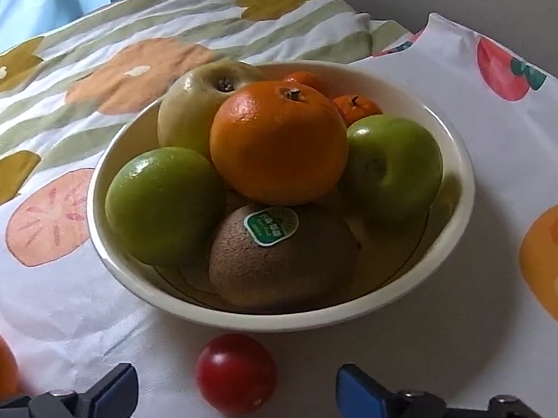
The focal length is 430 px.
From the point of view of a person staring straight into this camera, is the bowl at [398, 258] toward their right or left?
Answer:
left
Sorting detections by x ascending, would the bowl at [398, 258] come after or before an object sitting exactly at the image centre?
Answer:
after
